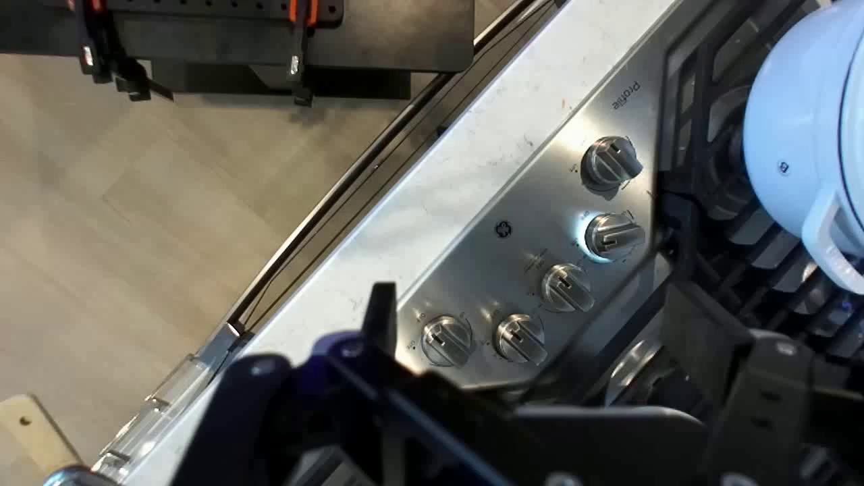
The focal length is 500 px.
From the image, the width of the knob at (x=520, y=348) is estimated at 0.042 m.
